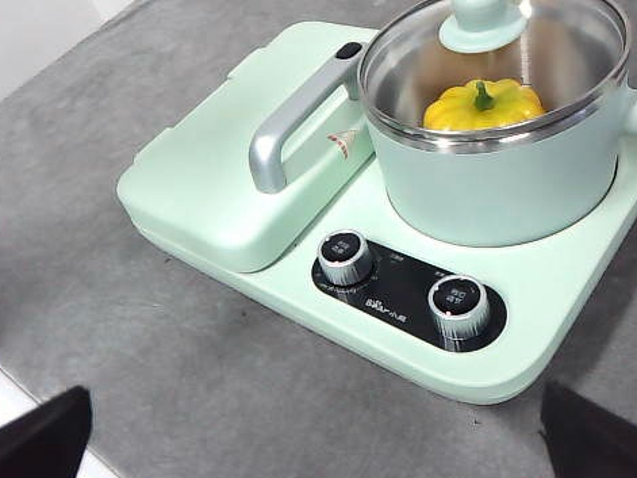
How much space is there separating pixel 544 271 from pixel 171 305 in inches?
11.70

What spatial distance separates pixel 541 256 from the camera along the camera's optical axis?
14.66 inches

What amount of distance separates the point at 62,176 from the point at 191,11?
13.37 inches

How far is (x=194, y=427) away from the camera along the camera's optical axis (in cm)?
42.2

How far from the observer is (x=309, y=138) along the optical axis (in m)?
0.445

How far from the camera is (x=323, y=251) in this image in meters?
0.397

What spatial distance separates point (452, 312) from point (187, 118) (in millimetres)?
304

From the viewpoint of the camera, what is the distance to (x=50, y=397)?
47.7 centimetres

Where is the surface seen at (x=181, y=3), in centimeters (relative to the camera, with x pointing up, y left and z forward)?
(34.7, 20.1, 91.4)

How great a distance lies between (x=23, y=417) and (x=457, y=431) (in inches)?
12.13

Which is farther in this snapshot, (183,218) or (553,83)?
(183,218)

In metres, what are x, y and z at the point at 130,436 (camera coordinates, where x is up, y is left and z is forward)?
(-0.141, 0.134, 0.432)

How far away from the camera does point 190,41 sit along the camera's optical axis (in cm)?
82.6

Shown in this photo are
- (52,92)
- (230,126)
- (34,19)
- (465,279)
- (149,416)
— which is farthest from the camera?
(34,19)

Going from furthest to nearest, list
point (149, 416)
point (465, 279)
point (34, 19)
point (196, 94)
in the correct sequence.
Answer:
point (34, 19) → point (196, 94) → point (149, 416) → point (465, 279)

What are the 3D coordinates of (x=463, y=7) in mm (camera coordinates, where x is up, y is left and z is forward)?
(129, -80, 346)

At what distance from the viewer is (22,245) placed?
2.038ft

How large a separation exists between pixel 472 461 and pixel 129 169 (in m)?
0.344

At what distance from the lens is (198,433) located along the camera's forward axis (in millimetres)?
417

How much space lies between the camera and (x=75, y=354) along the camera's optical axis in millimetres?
501

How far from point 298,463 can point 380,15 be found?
1.774 ft

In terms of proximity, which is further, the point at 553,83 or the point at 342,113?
the point at 342,113
